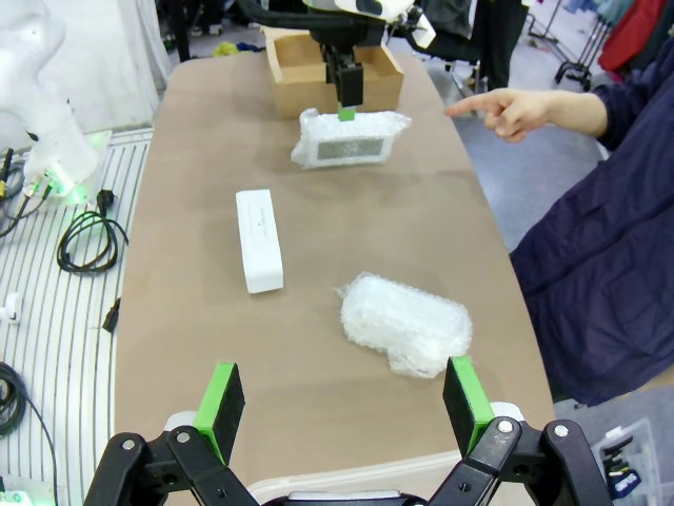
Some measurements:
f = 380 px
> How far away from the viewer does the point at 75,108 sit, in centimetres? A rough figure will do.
Roughly 159 centimetres.
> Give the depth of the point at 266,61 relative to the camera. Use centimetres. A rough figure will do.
Around 79 centimetres.
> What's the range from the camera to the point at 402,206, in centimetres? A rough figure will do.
Looks like 61 centimetres.
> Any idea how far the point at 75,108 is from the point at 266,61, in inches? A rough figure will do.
59 inches or so.
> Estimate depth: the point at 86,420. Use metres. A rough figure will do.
Approximately 0.51 metres.
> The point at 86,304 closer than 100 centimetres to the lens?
Yes.
